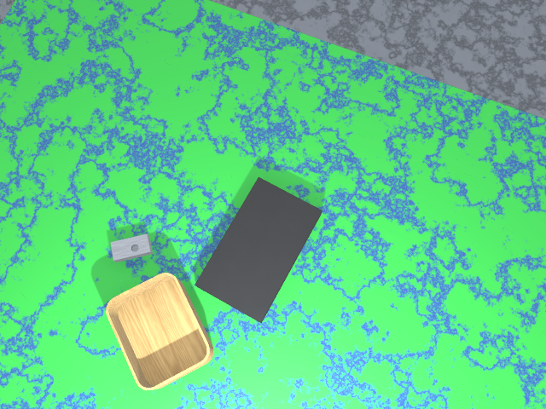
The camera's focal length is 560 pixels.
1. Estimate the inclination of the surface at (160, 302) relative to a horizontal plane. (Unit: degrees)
0 deg.
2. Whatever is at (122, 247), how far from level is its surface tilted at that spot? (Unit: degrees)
0 deg.
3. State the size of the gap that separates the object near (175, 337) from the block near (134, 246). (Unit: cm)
5.6cm.
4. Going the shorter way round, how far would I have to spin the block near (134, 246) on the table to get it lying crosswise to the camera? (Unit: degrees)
14 deg.
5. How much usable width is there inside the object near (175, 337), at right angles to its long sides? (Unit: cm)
12.6cm.
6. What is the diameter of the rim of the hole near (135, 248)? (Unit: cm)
1.4cm.
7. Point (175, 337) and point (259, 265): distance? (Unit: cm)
20.1cm.
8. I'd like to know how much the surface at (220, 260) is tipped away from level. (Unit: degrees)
0 deg.
